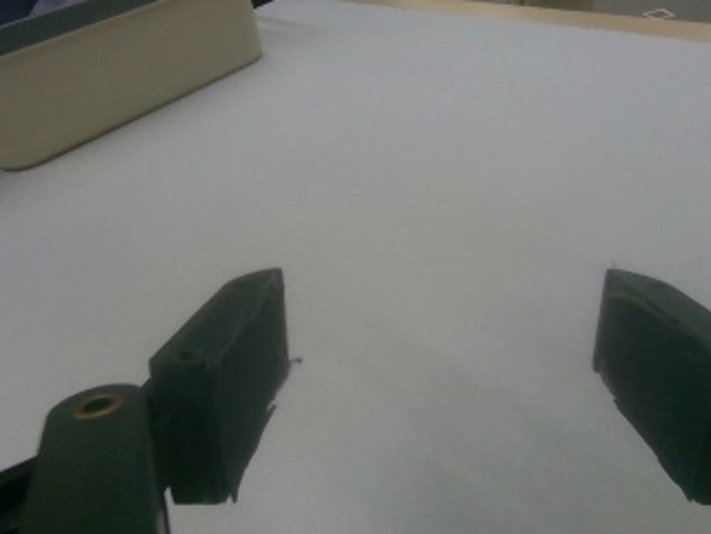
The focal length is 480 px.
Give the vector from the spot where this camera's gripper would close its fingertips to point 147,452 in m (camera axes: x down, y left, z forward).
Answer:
(0.015, 0.043, -0.054)

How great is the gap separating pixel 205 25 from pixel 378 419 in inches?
14.86

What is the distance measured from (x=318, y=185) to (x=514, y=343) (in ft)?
0.527

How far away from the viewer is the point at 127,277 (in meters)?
0.271

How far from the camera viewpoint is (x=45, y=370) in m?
0.233

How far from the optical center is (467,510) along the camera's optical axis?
0.150 m

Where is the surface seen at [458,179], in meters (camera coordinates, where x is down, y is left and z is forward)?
(-0.051, -0.060, 0.276)

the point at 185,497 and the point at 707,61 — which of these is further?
the point at 707,61

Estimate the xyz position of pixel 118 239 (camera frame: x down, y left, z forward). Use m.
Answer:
(-0.016, 0.139, 0.298)

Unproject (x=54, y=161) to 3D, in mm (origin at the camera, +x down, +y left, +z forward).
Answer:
(-81, 230, 392)

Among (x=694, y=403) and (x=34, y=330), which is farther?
(x=34, y=330)

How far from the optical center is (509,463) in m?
0.158

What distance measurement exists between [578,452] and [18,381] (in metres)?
0.238

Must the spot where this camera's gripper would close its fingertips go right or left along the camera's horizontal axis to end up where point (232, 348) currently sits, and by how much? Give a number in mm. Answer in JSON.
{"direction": "left", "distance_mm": 37}

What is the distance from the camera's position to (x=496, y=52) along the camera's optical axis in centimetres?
39.2

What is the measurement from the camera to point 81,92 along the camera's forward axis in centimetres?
38.3

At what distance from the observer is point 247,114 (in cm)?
39.0

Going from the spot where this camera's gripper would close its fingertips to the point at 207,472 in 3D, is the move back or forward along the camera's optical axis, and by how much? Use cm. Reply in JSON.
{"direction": "back", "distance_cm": 4.0}

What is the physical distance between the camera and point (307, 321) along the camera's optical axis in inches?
8.73

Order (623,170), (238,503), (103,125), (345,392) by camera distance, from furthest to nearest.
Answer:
(103,125) > (623,170) > (345,392) > (238,503)

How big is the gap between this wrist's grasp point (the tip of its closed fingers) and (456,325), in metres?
0.097

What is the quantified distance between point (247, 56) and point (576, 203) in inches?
13.57

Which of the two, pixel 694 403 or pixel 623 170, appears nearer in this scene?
pixel 694 403

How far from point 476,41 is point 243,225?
0.913 feet

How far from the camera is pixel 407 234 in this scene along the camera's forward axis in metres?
0.251

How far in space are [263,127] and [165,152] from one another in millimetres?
74

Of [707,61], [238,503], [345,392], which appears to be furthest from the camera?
[707,61]
